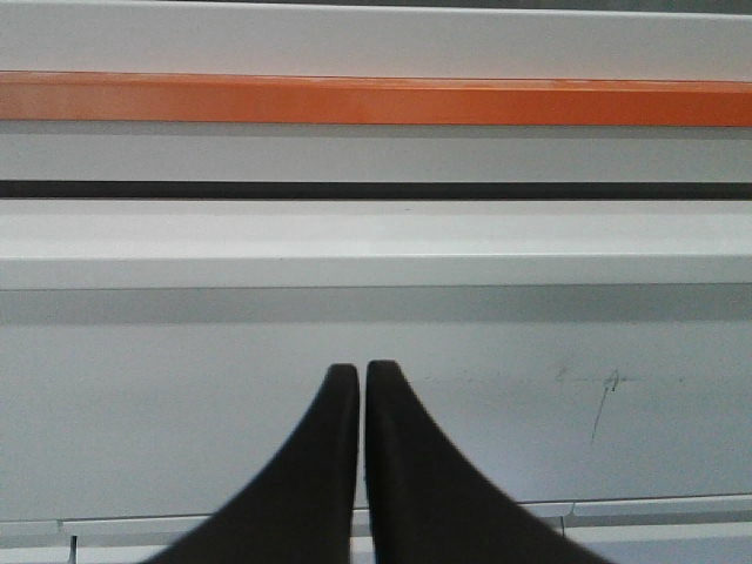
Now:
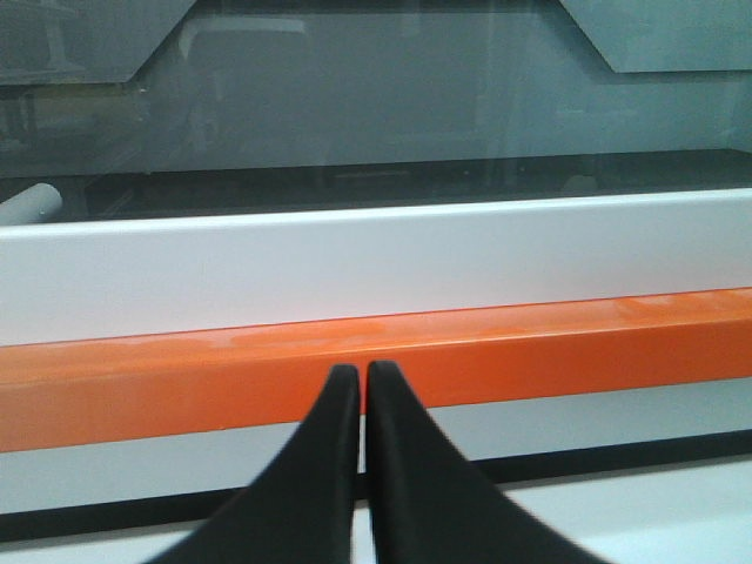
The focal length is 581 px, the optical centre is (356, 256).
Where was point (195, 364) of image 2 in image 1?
[312, 80]
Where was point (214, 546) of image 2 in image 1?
on the gripper
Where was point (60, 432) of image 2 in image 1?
[239, 112]
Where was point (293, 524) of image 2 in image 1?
on the gripper
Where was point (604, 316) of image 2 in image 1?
[554, 82]
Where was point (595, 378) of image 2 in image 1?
[542, 118]
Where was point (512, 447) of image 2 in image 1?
[492, 173]
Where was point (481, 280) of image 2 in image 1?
[480, 55]
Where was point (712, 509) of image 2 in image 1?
[612, 216]
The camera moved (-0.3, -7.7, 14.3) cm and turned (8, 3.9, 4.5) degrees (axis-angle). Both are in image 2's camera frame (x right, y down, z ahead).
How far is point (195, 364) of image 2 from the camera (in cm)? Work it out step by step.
Same point in image 1: (312, 80)
Lens distortion: small
Corrected for the turn = (312, 80) rotated by (-8, -3.9, -4.5) degrees = (264, 170)
Disparity in y = 170 - 364 = -194 px
Pixels from centre = 170 - 256 = -86 px
Depth = (focal length * move down - pixels from centre * move ahead) / disparity = (581 * (-7.7) - (-86) * 14.3) / (-194) = (-4473.7 - (-1229.8)) / (-194) = -3243.9 / (-194) = 16.7 cm
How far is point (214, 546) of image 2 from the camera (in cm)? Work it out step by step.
Same point in image 1: it moves with the camera, so can't triangulate
Depth ≈ 6.1 cm
